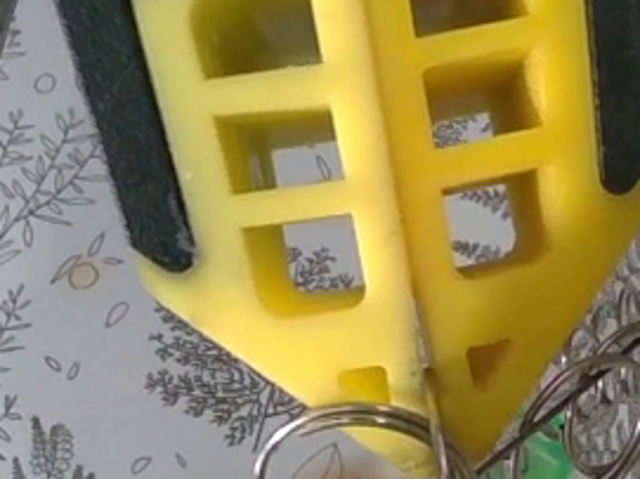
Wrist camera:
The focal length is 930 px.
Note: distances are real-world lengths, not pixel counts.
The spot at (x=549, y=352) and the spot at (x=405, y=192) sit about 2 centimetres from each other.
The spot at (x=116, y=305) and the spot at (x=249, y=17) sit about 18 centimetres from each other.
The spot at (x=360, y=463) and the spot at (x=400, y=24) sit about 18 centimetres from each other.
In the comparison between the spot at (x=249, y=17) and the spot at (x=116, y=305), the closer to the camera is the spot at (x=249, y=17).
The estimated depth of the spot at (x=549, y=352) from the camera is 9 centimetres.
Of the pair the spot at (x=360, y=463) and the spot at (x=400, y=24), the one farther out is the spot at (x=360, y=463).
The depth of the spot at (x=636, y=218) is 9 centimetres.
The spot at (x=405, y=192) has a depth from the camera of 9 centimetres.
